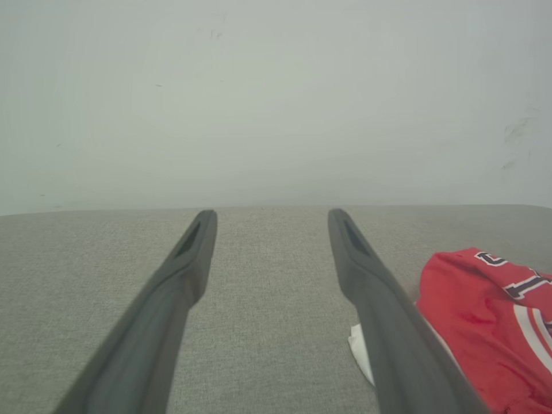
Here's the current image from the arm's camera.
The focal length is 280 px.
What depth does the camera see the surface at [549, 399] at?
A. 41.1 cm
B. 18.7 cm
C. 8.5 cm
B
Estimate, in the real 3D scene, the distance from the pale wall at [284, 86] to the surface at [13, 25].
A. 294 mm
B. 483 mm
B
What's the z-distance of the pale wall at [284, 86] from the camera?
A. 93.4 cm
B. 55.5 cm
B
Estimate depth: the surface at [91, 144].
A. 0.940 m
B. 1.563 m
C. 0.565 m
C
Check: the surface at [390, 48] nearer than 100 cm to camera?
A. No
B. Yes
B
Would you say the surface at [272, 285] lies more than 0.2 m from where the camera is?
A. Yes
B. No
A
